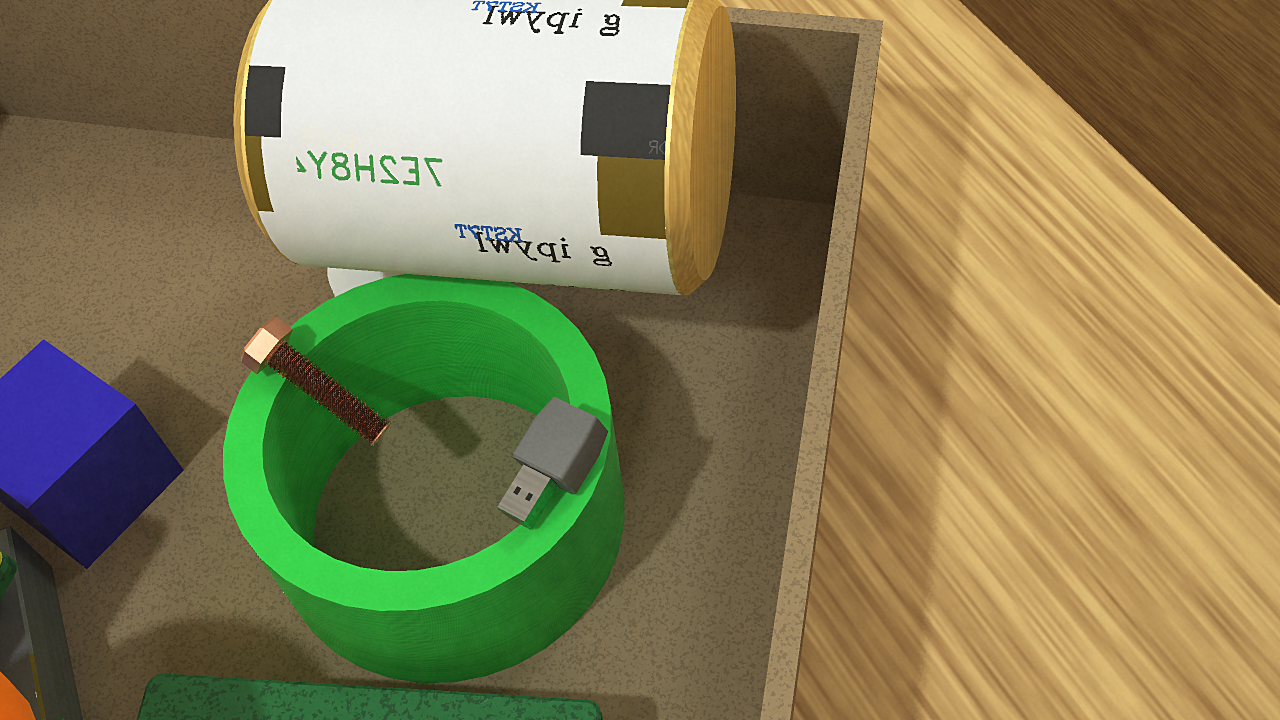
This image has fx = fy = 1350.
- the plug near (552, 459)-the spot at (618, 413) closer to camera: plug near (552, 459)
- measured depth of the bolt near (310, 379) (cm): 33.3
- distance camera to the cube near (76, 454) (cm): 34.4
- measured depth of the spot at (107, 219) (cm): 43.4
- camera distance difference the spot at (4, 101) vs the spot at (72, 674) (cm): 10.8
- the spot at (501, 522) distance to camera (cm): 36.7
